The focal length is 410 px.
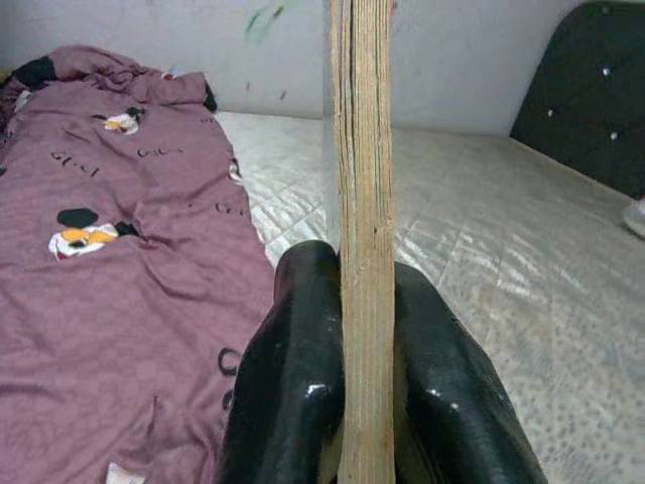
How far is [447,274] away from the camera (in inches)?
28.98

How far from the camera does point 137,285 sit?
1.738ft

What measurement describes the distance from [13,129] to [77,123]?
13.8cm

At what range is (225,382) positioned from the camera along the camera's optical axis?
419 mm

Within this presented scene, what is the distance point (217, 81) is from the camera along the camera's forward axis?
4.177 ft

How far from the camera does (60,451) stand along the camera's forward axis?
1.109 feet

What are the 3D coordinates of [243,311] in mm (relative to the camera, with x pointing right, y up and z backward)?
(-108, -88, -515)

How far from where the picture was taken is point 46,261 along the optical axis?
538mm

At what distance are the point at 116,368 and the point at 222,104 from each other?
1075 mm

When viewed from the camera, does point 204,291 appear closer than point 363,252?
No

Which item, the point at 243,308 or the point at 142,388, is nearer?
the point at 142,388

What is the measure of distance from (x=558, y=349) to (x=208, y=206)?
613mm

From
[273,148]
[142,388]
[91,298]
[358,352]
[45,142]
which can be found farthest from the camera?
[273,148]

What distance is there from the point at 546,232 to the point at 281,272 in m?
1.06

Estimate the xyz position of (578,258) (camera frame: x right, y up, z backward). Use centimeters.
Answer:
(55.9, -3.8, -90.9)

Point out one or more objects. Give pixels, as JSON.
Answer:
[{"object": "black tufted headboard", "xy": [595, 91]}]

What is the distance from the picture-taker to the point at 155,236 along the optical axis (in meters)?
0.61

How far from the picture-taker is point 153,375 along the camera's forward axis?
414 millimetres
